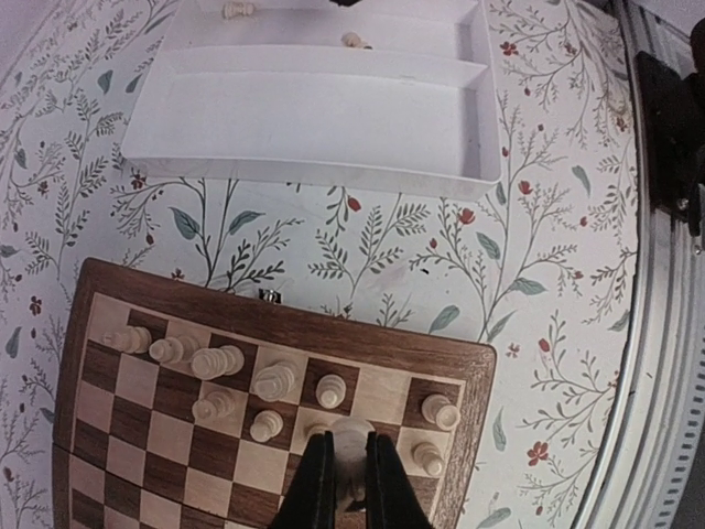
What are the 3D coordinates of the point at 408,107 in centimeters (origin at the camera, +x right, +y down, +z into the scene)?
(4.5, -11.7, 27.1)

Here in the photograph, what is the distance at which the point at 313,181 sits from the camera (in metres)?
0.251

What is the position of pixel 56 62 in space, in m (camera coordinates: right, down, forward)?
(-0.327, -0.220, 0.291)

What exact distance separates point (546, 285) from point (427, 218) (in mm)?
101

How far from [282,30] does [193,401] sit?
0.992ft

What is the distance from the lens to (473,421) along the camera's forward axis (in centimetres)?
20.5

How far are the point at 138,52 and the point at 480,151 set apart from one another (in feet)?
1.075

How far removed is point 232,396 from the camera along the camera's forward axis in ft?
0.679

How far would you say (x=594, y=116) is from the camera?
277 millimetres

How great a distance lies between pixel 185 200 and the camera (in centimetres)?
25.7

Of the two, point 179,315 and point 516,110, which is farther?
point 516,110

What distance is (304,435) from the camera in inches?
7.97

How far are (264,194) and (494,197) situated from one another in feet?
0.542

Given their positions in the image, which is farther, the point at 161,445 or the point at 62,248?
the point at 62,248

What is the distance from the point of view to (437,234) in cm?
25.3

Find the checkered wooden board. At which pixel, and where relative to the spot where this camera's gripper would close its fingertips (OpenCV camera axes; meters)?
(275, 322), offset (-0.044, -0.015, 0.123)

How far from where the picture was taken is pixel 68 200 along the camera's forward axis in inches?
10.15

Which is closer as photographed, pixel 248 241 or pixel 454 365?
pixel 454 365
